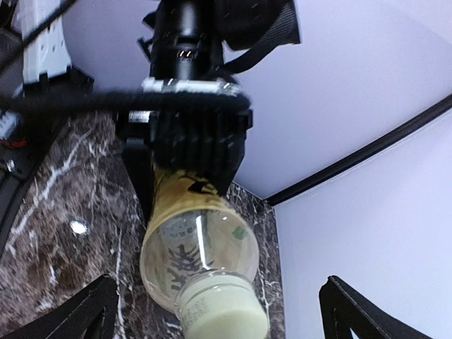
Q: How far do you have to raise or lower the gripper, in its own frame, to point straight at the bottle in centimetres?
A: Up 1.7 cm.
Q: Give me the side offset to the bottle, measured from the fingertips. In centimetres, please.
A: Left 0.8 cm.
Q: how far is the bottle in front of gripper along the direction its pointing
In centimetres, please.
A: 0.6 cm.
